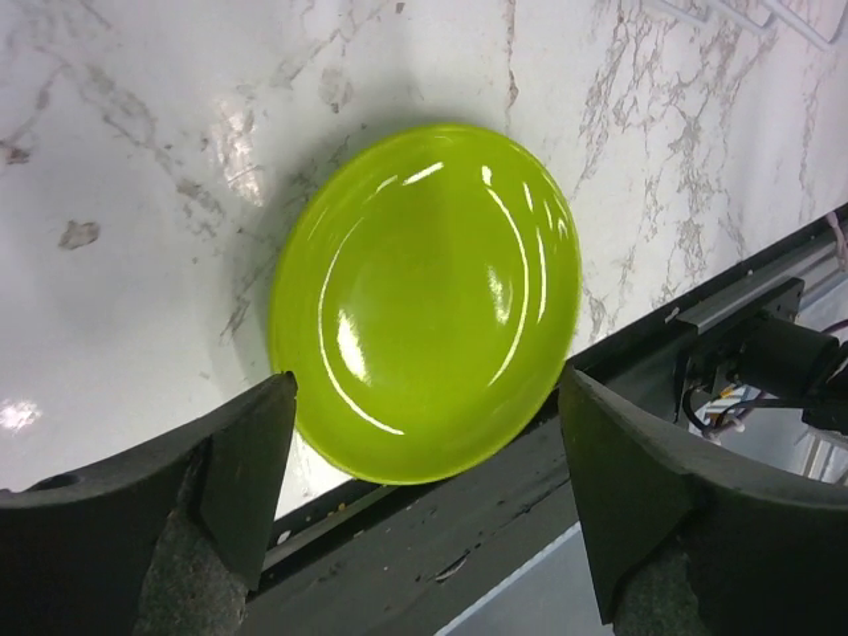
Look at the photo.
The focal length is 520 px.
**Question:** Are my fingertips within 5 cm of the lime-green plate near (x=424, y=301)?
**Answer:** No

